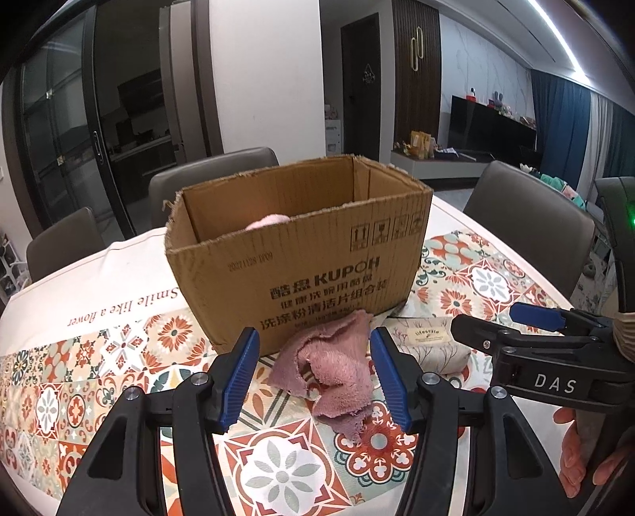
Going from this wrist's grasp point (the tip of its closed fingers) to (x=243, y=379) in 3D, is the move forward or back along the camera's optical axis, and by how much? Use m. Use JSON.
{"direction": "back", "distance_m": 0.039}

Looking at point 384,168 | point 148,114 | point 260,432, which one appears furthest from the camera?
point 148,114

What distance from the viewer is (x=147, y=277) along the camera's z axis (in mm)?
367

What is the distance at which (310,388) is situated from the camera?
0.222 meters

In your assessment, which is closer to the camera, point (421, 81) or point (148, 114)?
point (421, 81)

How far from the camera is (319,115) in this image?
1.210 m

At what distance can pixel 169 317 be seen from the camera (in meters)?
0.296

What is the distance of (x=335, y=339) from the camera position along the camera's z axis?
0.227 metres

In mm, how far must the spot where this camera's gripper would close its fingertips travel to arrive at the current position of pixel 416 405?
72

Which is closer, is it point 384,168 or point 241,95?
point 384,168

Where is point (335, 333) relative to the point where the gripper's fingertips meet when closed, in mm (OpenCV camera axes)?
(20, 27, 103)

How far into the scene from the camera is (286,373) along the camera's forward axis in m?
0.200

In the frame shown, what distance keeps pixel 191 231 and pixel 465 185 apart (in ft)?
10.441

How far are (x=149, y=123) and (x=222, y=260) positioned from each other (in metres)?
3.764

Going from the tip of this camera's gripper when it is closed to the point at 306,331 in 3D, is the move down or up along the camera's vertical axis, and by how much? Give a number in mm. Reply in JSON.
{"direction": "down", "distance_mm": 22}

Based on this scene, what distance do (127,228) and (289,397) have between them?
5.326ft

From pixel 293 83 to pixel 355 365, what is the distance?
1.390 m

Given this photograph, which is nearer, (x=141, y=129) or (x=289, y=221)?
(x=289, y=221)

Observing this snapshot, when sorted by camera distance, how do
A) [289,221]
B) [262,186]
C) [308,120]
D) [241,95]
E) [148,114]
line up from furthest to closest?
[148,114] > [308,120] > [241,95] > [262,186] > [289,221]

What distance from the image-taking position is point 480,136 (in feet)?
7.523

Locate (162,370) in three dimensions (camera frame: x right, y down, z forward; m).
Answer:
(-0.183, 0.120, 0.233)

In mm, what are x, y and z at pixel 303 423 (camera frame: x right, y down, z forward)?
(-10, 142, 195)

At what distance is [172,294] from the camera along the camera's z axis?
1.086 feet

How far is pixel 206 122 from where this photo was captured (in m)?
1.020

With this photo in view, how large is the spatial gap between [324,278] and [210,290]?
0.094 m

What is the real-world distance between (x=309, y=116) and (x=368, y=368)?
1384mm

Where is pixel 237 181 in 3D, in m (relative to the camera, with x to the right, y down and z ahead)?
(-0.092, -0.105, 0.266)
